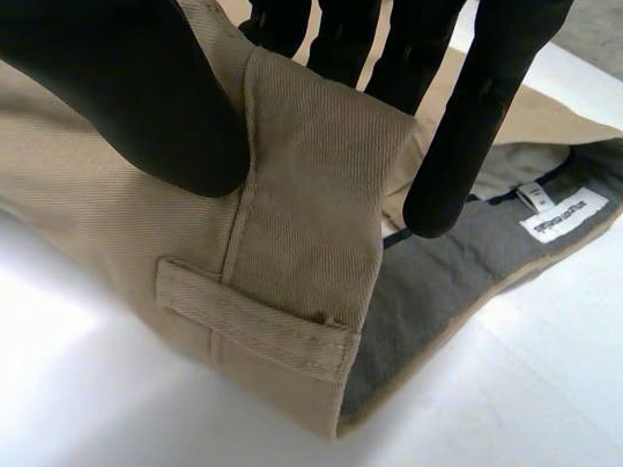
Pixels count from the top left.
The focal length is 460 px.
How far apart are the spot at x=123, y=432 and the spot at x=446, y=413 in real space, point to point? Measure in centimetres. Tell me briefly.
The spot at x=446, y=413 lies at a distance from the spot at x=123, y=432 of about 10.6 cm.
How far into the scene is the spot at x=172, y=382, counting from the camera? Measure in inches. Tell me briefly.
The estimated depth of the spot at x=172, y=382 from the camera is 5.4 in.
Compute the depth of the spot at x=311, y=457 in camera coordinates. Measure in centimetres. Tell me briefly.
The range from the camera to the spot at x=311, y=457 is 13.7 cm.
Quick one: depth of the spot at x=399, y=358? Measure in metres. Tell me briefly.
The camera is separated from the spot at x=399, y=358 by 0.168 m.
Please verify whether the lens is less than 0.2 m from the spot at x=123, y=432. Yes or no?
Yes
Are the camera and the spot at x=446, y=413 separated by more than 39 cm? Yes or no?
No
